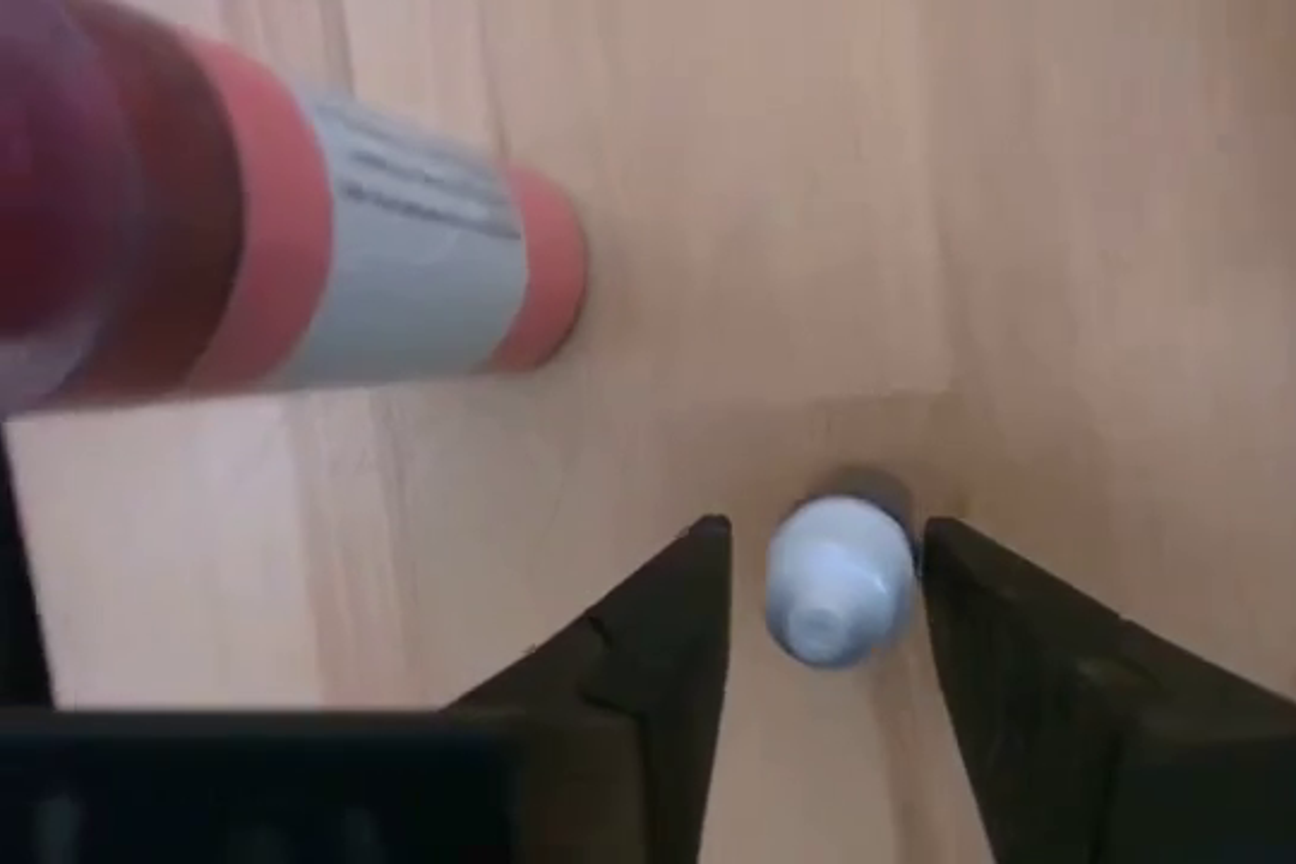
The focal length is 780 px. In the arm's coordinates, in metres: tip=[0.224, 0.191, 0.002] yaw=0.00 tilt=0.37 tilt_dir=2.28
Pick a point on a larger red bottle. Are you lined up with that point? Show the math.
Larger red bottle: pixel (289, 229)
Where the gripper would land: (838, 561)
Gap right in the image ≈ -0.046 m
Gap up in the image ≈ 0.040 m
Image right, in the arm's axes = (cos(yaw), sin(yaw)) = (cos(0.00), sin(0.00)) = (1.000, 0.000)
Image up, in the arm's axes = (-sin(yaw), cos(yaw)) = (0.000, 1.000)
Move = gap right * image right + gap up * image up = -0.046 * (1.000, 0.000) + 0.040 * (0.000, 1.000) = (-0.046, 0.040) m
Goal = tip + move = (0.224, 0.191) + (-0.046, 0.040) = (0.178, 0.231) m
Distance to move = sqrt((-0.046)^2 + 0.040^2) = 0.061 m
Lined up (within 0.02 m)? 0.061 >= 0.02, so no
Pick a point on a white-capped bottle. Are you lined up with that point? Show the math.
White-capped bottle: pixel (841, 579)
Where the gripper would land: (838, 561)
Gap right in the image ≈ 0.004 m
Gap up in the image ≈ 0.003 m
Image right, in the arm's axes = (cos(yaw), sin(yaw)) = (cos(0.00), sin(0.00)) = (1.000, 0.000)
Image up, in the arm's axes = (-sin(yaw), cos(yaw)) = (0.000, 1.000)
Move = gap right * image right + gap up * image up = 0.004 * (1.000, 0.000) + 0.003 * (0.000, 1.000) = (0.004, 0.003) m
Goal = tip + move = (0.224, 0.191) + (0.004, 0.003) = (0.228, 0.194) m
Distance to move = sqrt(0.004^2 + 0.003^2) = 0.005 m
Lined up (within 0.02 m)? 0.005 < 0.02, so yes
